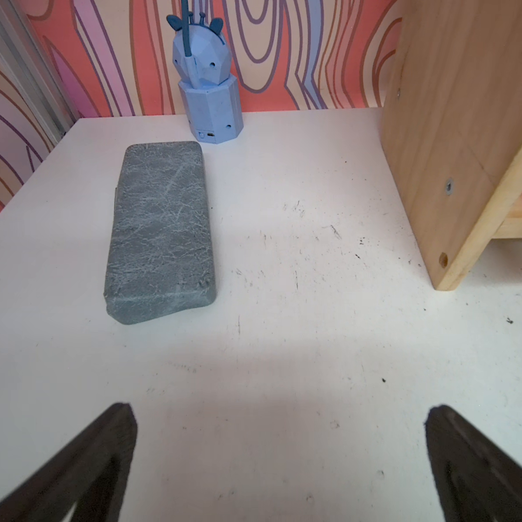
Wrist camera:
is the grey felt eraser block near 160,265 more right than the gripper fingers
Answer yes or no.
No
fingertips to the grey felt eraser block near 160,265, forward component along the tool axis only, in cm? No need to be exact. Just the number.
10
